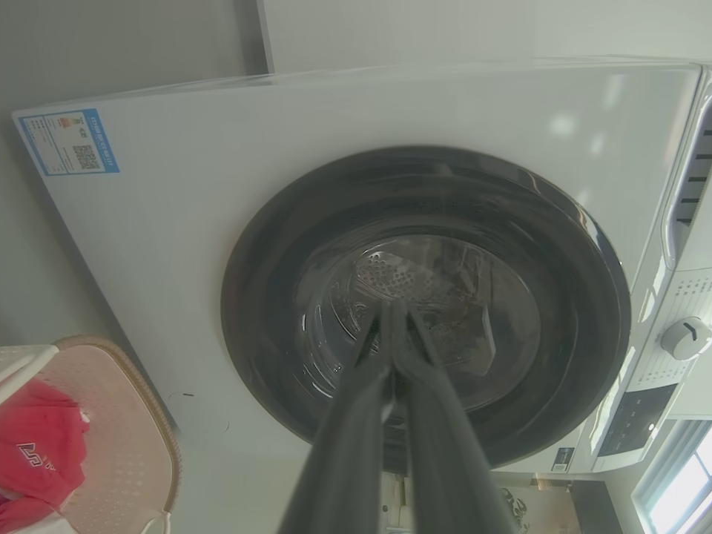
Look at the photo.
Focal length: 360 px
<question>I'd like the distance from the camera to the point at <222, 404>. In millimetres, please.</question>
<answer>610 millimetres</answer>
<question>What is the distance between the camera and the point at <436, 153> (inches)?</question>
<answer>13.3 inches</answer>
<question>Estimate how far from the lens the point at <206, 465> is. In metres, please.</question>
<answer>0.794 metres</answer>
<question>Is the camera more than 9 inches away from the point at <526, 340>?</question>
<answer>Yes</answer>
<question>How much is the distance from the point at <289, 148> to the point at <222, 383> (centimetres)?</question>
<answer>38.9 centimetres</answer>
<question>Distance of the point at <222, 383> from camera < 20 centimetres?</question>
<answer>No</answer>
